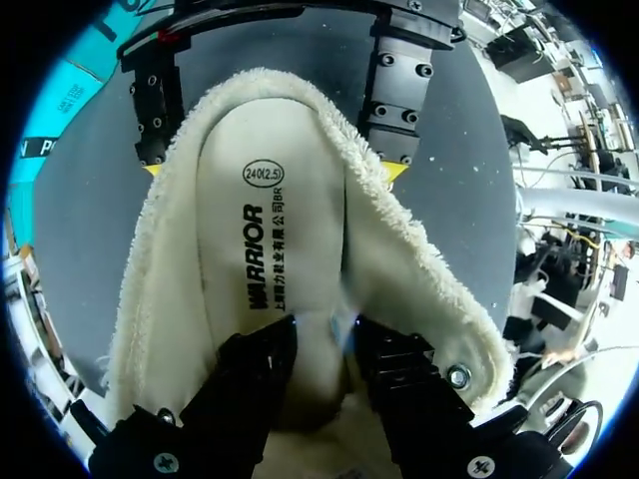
Input: How far is the spot at 295,208 from me, looking through this camera?
A: 46 millimetres
B: 84 millimetres
Output: B
Input: How far is the spot at 353,153 from me, looking through this camera?
A: 64 millimetres
B: 232 millimetres
C: 122 millimetres
Output: A
Input: How far is the spot at 311,258 from me, looking through this camera?
A: 163 millimetres
B: 94 millimetres
Output: B
Input: How far is the spot at 462,310 from me, looking through this camera?
A: 105 millimetres
B: 55 millimetres
Output: B
Input: How far is the spot at 211,286 from me, looking through this camera?
A: 91 millimetres
B: 48 millimetres
C: 170 millimetres
Output: A
Input: How far is the spot at 417,346 from me, looking through this camera?
A: 70 millimetres
B: 49 millimetres
Output: A
